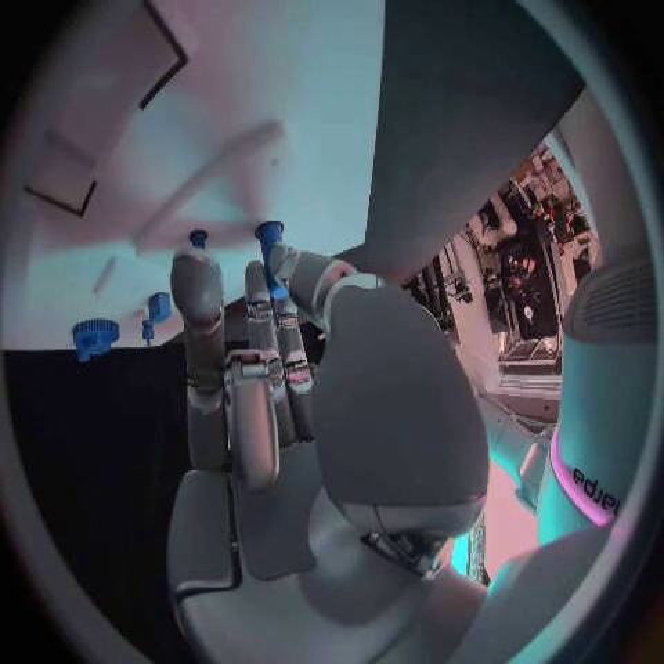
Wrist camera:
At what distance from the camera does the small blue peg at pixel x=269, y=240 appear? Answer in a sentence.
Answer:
The camera is 11.8 cm from the small blue peg at pixel x=269, y=240.
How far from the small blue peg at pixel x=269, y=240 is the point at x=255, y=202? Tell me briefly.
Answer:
Straight line: 2.3 cm.
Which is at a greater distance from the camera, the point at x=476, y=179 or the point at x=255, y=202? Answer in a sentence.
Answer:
The point at x=476, y=179 is the farther one.
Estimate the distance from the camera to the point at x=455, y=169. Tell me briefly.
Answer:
Around 12.7 cm.
